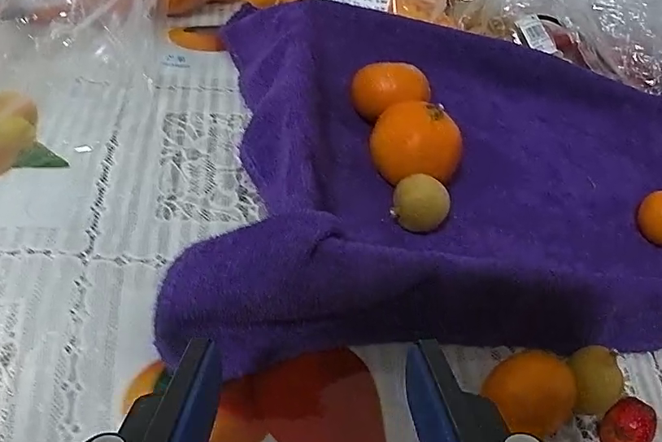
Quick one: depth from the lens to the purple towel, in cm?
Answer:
25.4 centimeters
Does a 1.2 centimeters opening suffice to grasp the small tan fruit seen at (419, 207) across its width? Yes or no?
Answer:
no
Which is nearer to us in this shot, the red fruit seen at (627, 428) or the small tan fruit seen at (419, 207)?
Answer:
the red fruit
